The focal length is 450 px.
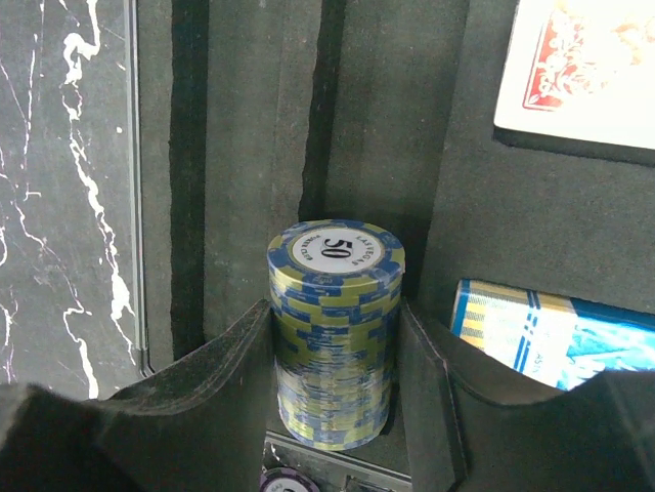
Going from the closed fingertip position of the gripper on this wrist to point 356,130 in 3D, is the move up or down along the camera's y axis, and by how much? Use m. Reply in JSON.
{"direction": "up", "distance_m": 0.060}

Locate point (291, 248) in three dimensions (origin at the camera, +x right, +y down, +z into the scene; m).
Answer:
(-0.010, 0.001, 0.129)

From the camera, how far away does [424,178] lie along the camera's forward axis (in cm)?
15.0

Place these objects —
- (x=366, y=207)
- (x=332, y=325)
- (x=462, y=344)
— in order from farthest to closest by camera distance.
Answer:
(x=366, y=207)
(x=332, y=325)
(x=462, y=344)

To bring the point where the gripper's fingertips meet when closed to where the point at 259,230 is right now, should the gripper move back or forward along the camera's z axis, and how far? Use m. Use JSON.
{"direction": "forward", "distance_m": 0.027}

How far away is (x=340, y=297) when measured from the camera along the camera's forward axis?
0.115 metres

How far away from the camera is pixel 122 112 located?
0.715ft

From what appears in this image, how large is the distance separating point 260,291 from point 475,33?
0.120 meters

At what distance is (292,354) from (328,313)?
20 mm

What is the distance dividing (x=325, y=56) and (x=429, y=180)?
0.052 m

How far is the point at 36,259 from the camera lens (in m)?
0.263

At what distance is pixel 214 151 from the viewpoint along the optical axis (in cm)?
17.1

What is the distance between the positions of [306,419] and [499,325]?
0.215 ft

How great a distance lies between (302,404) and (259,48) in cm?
12.1

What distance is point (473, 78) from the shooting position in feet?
0.389

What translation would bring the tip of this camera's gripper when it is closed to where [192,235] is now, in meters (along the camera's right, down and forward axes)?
(-0.057, -0.025, 0.028)

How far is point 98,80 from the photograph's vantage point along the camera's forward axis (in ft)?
0.712

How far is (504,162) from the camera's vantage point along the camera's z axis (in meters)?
0.120

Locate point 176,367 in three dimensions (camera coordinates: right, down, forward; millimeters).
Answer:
(-29, 23, 86)

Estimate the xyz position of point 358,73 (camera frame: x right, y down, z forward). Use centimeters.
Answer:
(1.0, -5.6, 14.4)

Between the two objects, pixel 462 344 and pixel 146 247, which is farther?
pixel 146 247

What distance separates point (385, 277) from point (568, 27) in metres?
0.072

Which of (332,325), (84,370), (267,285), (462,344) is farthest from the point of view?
(84,370)

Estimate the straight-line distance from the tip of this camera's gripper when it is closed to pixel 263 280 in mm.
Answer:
44

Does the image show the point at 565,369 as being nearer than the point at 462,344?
No

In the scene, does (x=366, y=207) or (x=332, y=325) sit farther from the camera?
(x=366, y=207)

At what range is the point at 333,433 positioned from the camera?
0.453 ft
